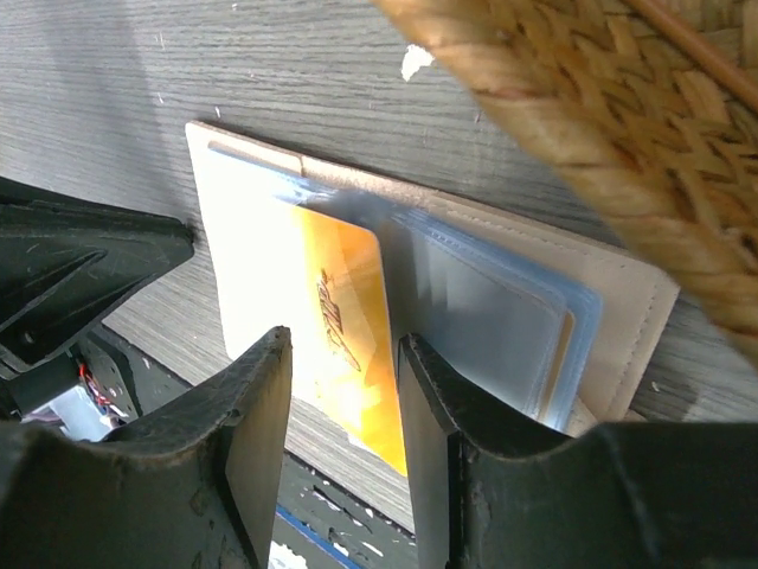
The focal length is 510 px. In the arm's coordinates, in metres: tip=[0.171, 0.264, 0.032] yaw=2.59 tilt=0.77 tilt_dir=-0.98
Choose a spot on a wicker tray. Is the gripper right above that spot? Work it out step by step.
Wicker tray: at (579, 101)
Where the gripper would land: (376, 321)
Error right in the image ≈ 0.063 m
Error up in the image ≈ 0.085 m
Image right, in the arm's axes = (cos(yaw), sin(yaw)) = (cos(2.59), sin(2.59)) = (-0.852, 0.524)
Image up, in the arm's axes = (-sin(yaw), cos(yaw)) = (-0.524, -0.852)
Move = error right × image right + error up × image up = 0.063 × (-0.852, 0.524) + 0.085 × (-0.524, -0.852) = (-0.098, -0.039) m
Goal = tip + move = (0.171, 0.264) + (-0.098, -0.039) = (0.073, 0.225) m
Distance to move = √((-0.098)² + (-0.039)²) = 0.105 m
Lined up (within 0.02 m)? 0.105 ≥ 0.02, so no
